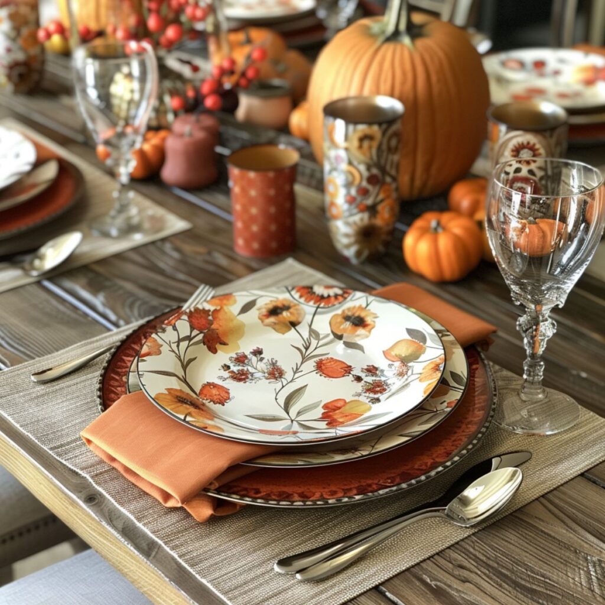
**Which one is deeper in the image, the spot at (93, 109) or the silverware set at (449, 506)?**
the spot at (93, 109)

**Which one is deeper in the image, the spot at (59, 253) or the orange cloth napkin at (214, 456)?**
the spot at (59, 253)

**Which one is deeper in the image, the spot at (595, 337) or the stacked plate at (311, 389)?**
the spot at (595, 337)

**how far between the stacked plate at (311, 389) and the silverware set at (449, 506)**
about 17.0cm

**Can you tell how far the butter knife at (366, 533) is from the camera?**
about 104.9cm

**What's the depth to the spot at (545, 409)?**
about 120.0cm

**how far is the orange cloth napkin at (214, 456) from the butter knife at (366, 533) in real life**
about 13.3cm

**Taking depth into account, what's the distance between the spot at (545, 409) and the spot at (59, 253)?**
about 59.4cm

